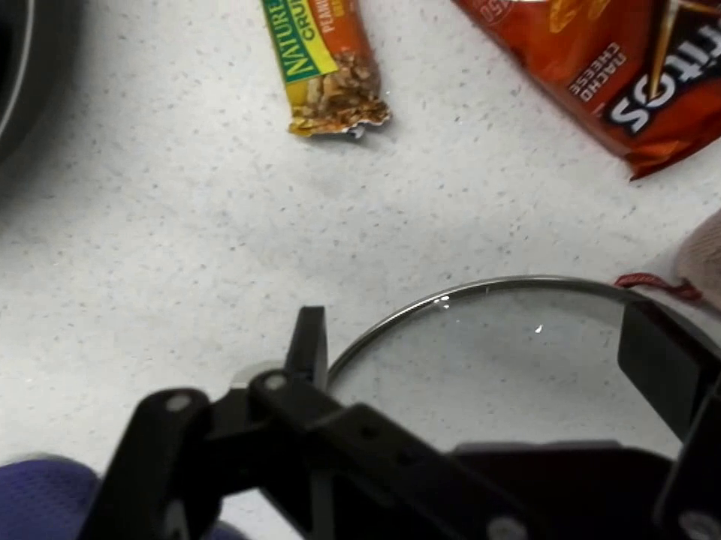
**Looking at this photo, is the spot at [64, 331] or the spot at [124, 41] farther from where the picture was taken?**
The spot at [64, 331].

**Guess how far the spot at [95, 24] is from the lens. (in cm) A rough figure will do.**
27 cm.

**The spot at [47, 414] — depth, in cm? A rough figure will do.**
34 cm.

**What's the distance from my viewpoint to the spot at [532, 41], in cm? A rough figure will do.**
24 cm.

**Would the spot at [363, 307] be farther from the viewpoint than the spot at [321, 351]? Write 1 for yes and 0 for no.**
1

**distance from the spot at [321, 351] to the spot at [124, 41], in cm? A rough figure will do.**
21 cm.

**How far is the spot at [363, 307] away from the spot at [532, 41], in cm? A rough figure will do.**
16 cm.

